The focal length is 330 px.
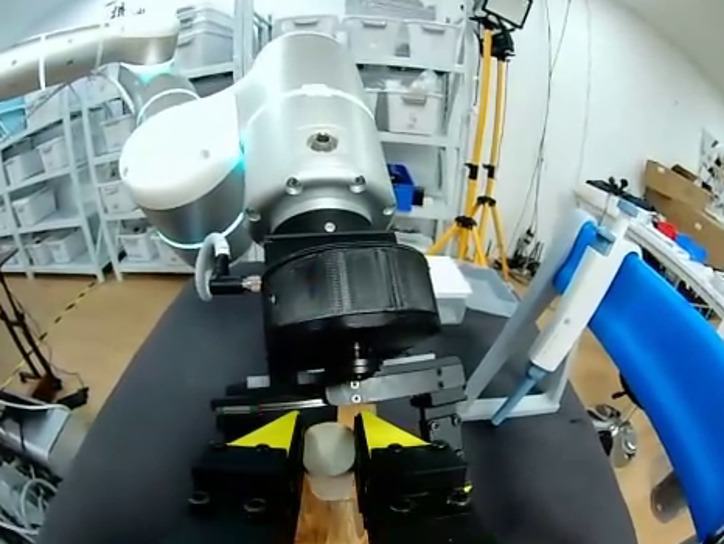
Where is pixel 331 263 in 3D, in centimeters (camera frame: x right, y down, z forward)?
(-0.9, -0.3, 10.2)

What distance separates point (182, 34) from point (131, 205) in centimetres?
114.4

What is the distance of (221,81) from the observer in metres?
1.771

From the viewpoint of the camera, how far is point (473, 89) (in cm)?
143.8

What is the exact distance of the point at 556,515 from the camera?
0.237 meters

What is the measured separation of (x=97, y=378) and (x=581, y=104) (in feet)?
12.192

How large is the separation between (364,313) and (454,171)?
2.150 m

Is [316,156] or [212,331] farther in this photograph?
[212,331]

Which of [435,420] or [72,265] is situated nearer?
[435,420]

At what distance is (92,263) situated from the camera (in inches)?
77.64

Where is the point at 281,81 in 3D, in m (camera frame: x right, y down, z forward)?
(-0.052, -0.134, 0.197)

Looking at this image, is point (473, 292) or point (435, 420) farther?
point (473, 292)

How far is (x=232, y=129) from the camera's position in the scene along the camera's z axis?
21.3cm

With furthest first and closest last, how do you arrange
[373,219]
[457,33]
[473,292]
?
1. [457,33]
2. [473,292]
3. [373,219]

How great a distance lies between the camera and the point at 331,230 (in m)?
0.168

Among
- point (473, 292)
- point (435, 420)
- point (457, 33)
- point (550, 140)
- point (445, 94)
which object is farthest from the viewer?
point (550, 140)

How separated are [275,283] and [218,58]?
202.0 cm

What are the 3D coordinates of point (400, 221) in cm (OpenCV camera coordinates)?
(26.9, -35.6, 228.1)

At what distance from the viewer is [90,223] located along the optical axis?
1.881 meters

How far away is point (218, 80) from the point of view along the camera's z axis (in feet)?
5.779

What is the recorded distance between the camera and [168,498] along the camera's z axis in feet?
0.786

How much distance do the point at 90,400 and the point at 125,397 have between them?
1286 mm

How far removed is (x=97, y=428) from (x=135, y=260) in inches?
85.95
